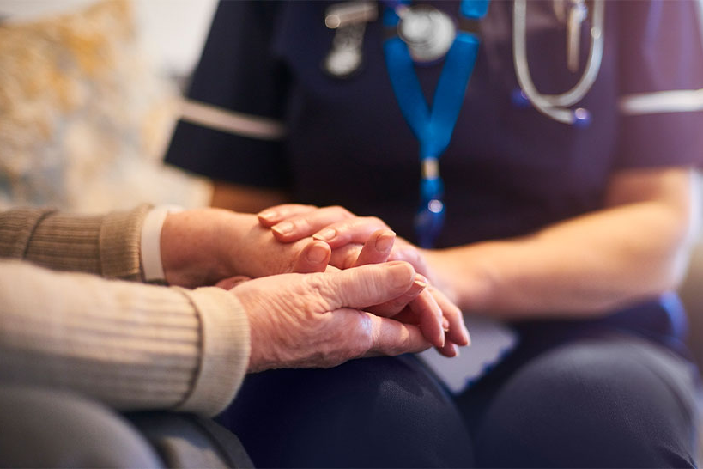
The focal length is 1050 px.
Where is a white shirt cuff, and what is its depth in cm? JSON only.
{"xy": [154, 242], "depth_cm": 82.4}
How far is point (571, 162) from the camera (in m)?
1.016
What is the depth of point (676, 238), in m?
1.049
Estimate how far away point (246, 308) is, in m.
0.725
